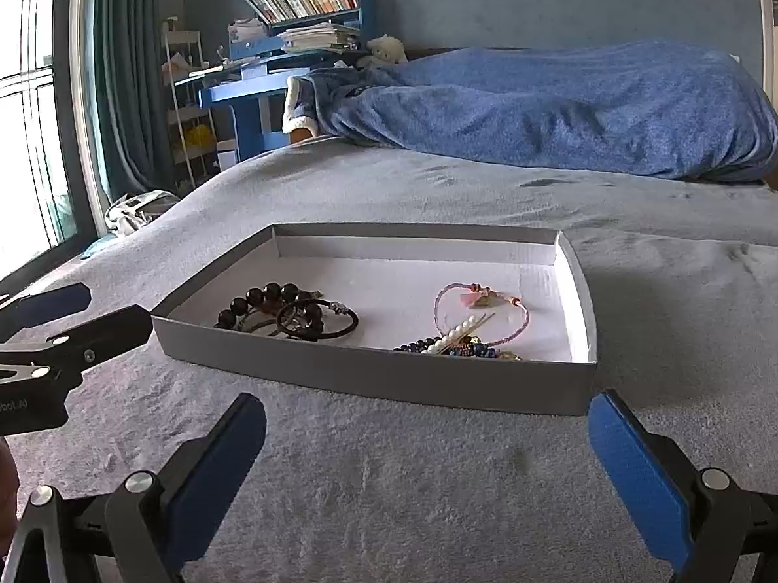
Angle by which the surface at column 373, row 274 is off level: 3 degrees
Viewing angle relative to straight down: 62 degrees
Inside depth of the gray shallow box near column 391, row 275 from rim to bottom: 1.3 in
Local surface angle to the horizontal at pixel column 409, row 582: 0 degrees
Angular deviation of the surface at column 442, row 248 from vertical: 8 degrees
